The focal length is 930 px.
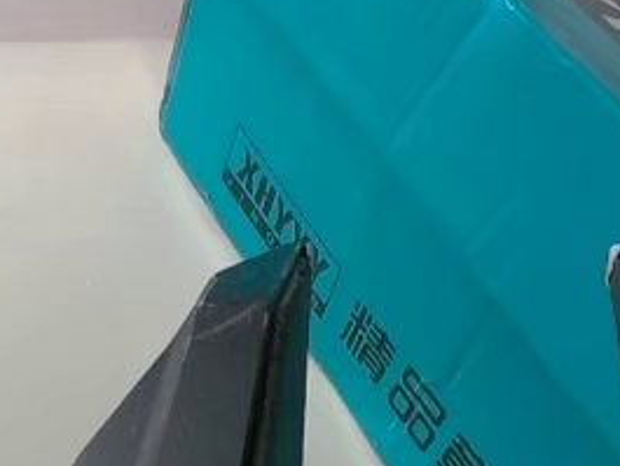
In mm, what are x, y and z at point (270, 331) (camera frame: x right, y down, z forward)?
(-3, 8, 78)

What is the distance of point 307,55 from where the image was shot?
0.20 meters

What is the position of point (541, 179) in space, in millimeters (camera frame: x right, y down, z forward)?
(41, -9, 160)

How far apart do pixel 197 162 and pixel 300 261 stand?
0.17 m

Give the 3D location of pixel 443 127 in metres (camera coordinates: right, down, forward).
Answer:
(0.026, -0.020, 0.176)

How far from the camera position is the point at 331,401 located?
0.23 m

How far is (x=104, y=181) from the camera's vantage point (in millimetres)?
279

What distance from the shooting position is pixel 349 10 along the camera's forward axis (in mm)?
190

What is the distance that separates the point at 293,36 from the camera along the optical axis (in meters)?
0.21

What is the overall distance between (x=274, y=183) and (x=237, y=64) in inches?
1.24

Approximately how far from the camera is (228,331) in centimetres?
7.9

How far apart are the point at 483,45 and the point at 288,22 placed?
5.5 centimetres

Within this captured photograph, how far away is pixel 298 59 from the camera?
21.1cm

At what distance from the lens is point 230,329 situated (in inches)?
3.10

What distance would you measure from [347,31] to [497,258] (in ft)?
0.19

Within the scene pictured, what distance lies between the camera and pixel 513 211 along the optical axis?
16.6 cm

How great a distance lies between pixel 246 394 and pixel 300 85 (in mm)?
149

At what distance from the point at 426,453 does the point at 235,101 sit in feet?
0.33
